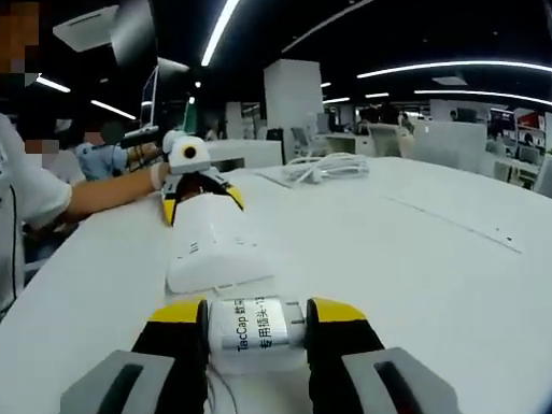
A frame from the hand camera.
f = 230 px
In the comparison between the spot at pixel [272, 381] and the spot at pixel [75, 177], the closer to the camera is the spot at pixel [272, 381].
The distance between the camera and the spot at pixel [179, 223] comes out to 259 mm.
The range from the camera to the spot at pixel [401, 153] is 1643 mm.
Relative to the camera, the spot at pixel [246, 269] sits at a depth of 188 mm.
Of the spot at pixel [412, 313] and the spot at pixel [265, 280], the camera is closer to the spot at pixel [412, 313].
A string stretched from the spot at pixel [246, 269] to the spot at pixel [401, 153] would measure 1873 mm.
